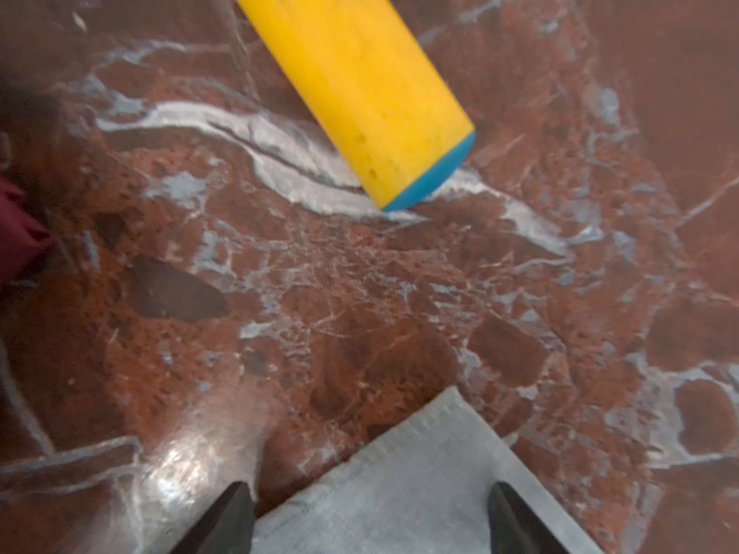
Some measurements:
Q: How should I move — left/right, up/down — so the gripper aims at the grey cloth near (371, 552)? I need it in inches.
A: right: 0.0, then down: 0.6
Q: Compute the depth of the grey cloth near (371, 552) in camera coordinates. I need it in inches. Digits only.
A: 3.9
